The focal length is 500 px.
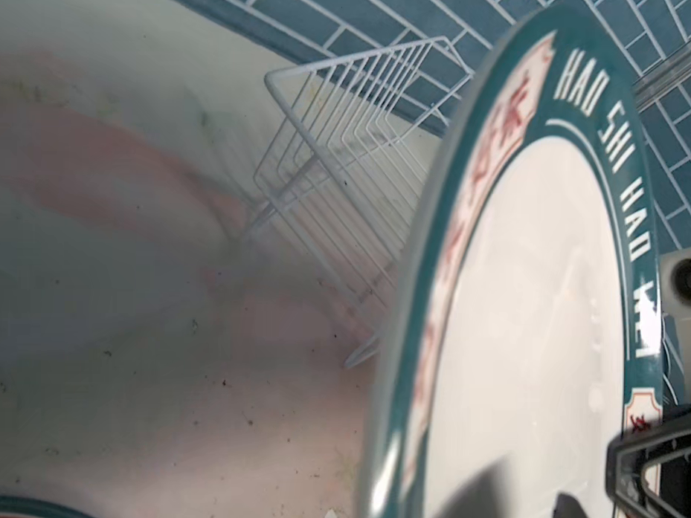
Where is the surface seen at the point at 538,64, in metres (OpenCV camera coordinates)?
(0.039, -0.037, 0.093)

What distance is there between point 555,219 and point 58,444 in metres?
0.244

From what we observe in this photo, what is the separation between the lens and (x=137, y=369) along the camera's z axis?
0.305 meters

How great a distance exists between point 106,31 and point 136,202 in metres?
0.136

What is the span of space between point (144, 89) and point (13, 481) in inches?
9.71

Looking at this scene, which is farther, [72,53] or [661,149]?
[661,149]

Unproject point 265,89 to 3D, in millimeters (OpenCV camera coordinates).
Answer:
(-67, -146, 485)

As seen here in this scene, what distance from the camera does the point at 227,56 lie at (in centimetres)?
47.3

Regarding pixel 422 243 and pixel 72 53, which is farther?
pixel 72 53

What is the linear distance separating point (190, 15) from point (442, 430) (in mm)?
460

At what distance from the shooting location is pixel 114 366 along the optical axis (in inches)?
11.75

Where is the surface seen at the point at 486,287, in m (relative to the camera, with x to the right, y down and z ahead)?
(0.031, 0.006, 0.105)

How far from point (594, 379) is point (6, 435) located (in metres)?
0.246

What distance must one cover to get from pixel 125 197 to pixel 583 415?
299 millimetres

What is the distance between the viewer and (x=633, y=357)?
0.558 ft

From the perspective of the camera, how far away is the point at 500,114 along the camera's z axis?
8.2 cm

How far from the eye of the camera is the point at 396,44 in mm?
582

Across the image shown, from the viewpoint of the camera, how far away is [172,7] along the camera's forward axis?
0.459 m

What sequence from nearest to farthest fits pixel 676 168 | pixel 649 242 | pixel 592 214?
pixel 592 214, pixel 649 242, pixel 676 168

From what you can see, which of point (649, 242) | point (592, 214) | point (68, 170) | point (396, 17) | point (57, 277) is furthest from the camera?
point (396, 17)

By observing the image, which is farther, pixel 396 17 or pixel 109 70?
pixel 396 17

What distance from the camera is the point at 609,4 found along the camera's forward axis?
583 mm

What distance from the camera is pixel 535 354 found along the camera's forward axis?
12.1 cm
